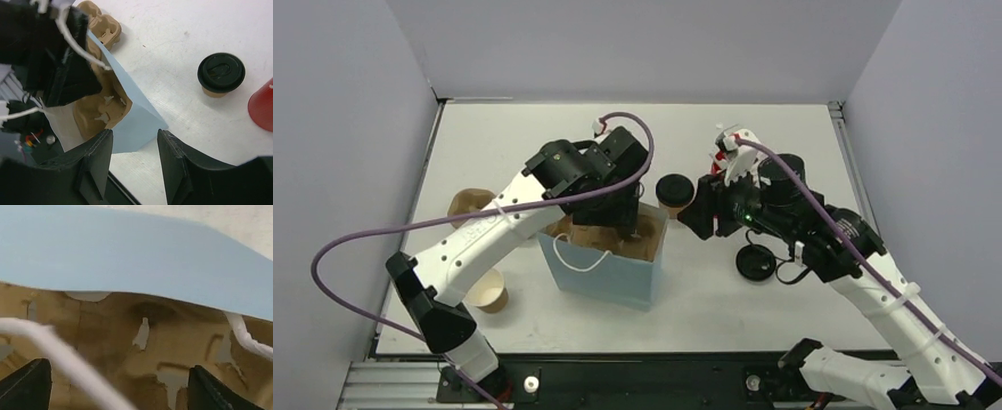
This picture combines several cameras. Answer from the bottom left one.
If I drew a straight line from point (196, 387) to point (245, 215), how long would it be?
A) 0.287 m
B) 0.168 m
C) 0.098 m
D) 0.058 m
A) 0.287 m
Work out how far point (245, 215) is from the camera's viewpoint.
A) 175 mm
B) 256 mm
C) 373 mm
C) 373 mm
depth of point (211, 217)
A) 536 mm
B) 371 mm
B) 371 mm
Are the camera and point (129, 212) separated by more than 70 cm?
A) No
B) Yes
A) No
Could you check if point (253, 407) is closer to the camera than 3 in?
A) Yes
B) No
B) No
